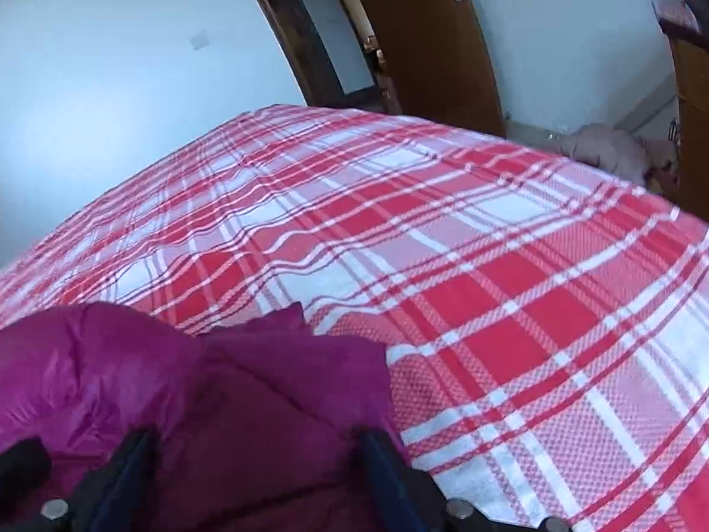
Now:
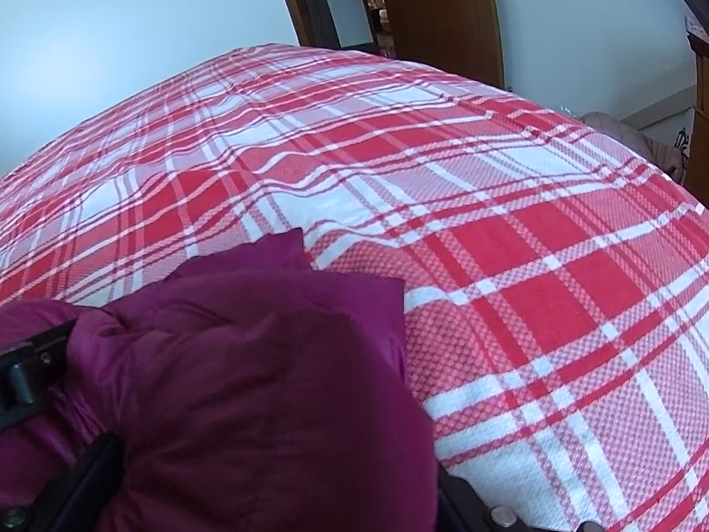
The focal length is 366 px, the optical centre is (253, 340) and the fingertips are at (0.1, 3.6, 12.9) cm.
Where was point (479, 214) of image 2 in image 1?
[449, 274]
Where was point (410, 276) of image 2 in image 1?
[385, 337]
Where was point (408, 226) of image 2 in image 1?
[388, 294]
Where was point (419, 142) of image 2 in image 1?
[403, 209]
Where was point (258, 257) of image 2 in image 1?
[269, 327]
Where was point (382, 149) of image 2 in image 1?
[372, 220]
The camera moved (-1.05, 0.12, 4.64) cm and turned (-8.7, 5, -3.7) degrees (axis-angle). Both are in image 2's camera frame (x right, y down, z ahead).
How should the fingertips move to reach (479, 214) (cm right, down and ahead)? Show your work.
In image 1: (449, 274)
Lens distortion: too large to triangulate
Depth ~ 15.7 cm
Right of the camera ~ 11.9 cm
Down from the camera ~ -6.6 cm
Offset = (right, down, depth) - fingertips = (11.9, -6.6, 15.7) - (0.1, 3.6, 12.9) = (11.8, -10.2, 2.8) cm
Is that point where the fingertips would close? no
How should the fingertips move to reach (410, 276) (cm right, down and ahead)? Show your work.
In image 1: (385, 337)
Lens distortion: too large to triangulate
Depth ~ 14.7 cm
Right of the camera ~ 6.8 cm
Down from the camera ~ -2.8 cm
Offset = (right, down, depth) - fingertips = (6.8, -2.8, 14.7) - (0.1, 3.6, 12.9) = (6.7, -6.4, 1.8) cm
Is that point where the fingertips would close? no
